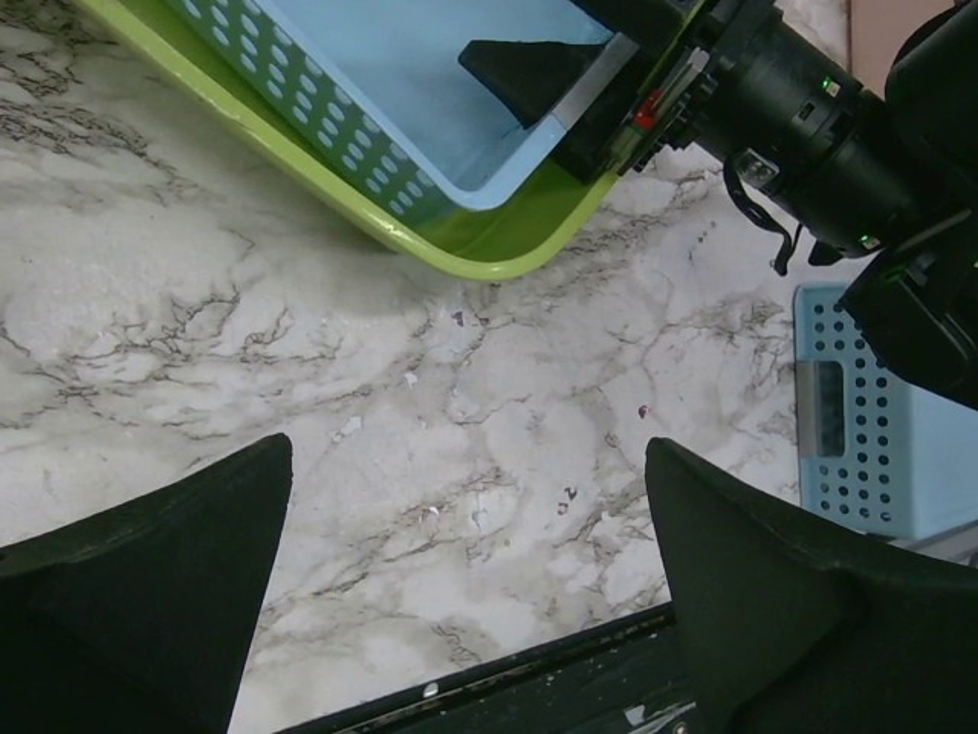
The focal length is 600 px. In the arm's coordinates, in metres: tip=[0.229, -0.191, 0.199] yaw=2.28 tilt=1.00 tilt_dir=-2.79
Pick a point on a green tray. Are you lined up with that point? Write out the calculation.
Green tray: pixel (505, 243)
Spot straight below the gripper: (309, 420)
Gap right in the image: about 0.082 m
Gap up in the image: about 0.090 m
Image right, in the arm's axes = (cos(yaw), sin(yaw)) = (cos(2.28), sin(2.28)) = (-0.651, 0.759)
Image up, in the arm's axes = (-sin(yaw), cos(yaw)) = (-0.759, -0.651)
Move = gap right * image right + gap up * image up = 0.082 * (-0.651, 0.759) + 0.090 * (-0.759, -0.651) = (-0.122, 0.004) m
Target = tip + move = (0.229, -0.191) + (-0.122, 0.004) = (0.107, -0.187) m
Length of the move = sqrt((-0.122)^2 + 0.004^2) = 0.122 m
Lined up (within 0.02 m)? 0.122 >= 0.02, so no
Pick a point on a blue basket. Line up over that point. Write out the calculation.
Blue basket: pixel (888, 450)
Spot straight below the gripper: (309, 420)
Gap right in the image: about 0.409 m
Gap up in the image: about -0.028 m
Image right, in the arm's axes = (cos(yaw), sin(yaw)) = (cos(2.28), sin(2.28)) = (-0.651, 0.759)
Image up, in the arm's axes = (-sin(yaw), cos(yaw)) = (-0.759, -0.651)
Move = gap right * image right + gap up * image up = 0.409 * (-0.651, 0.759) + (-0.028) * (-0.759, -0.651) = (-0.245, 0.329) m
Target = tip + move = (0.229, -0.191) + (-0.245, 0.329) = (-0.016, 0.138) m
Length of the move = sqrt((-0.245)^2 + 0.329^2) = 0.410 m
Already lined up (within 0.02 m)? 0.410 >= 0.02, so no
